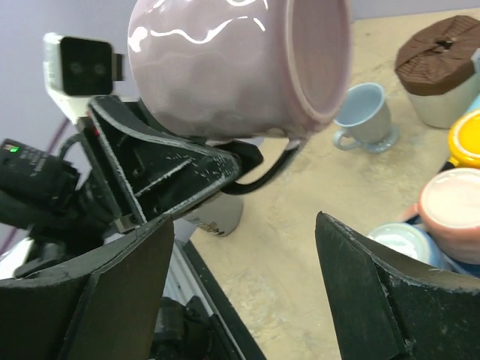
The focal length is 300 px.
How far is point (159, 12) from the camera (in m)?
0.13
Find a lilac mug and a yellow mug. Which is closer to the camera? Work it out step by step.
Lilac mug: at (226, 70), depth ≈ 11.4 cm
Yellow mug: at (463, 136), depth ≈ 34.0 cm
Comparison: 11.4 < 34.0
Answer: lilac mug
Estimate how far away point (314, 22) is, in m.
0.12
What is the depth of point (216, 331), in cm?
53.3
